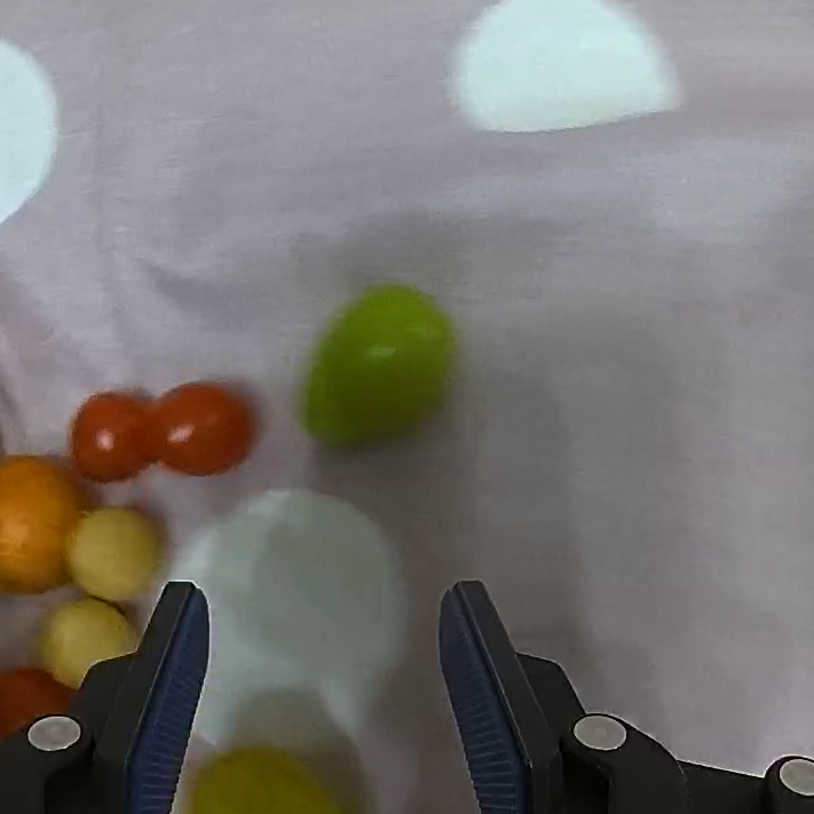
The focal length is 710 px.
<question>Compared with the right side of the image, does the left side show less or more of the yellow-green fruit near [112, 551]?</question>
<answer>More.</answer>
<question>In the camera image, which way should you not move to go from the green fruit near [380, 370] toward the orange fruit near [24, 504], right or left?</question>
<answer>Right.</answer>
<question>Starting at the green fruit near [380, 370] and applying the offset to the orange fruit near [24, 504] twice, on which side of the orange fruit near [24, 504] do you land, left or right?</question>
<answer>Left.</answer>
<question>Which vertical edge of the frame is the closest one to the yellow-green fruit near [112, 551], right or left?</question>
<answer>Left.</answer>
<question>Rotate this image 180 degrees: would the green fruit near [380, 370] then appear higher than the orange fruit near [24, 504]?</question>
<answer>No.</answer>
